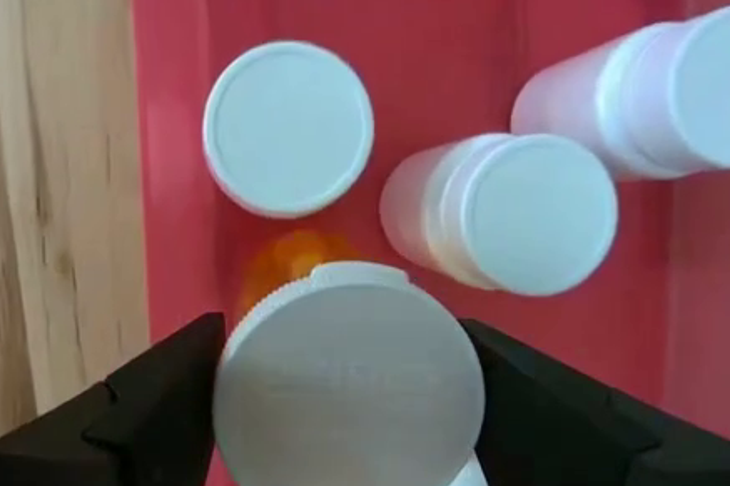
**As the camera sees it, on which side, right or left, is the white bottle at column 500, row 199 free to be touched without a sideways swipe also catching the white cap at column 288, row 107? Format: JSON**
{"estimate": "right"}

**In Hebrew reading order, which of the white bottle at column 500, row 199 or the white cap at column 288, row 107 would be read last? Format: JSON**
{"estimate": "the white cap"}

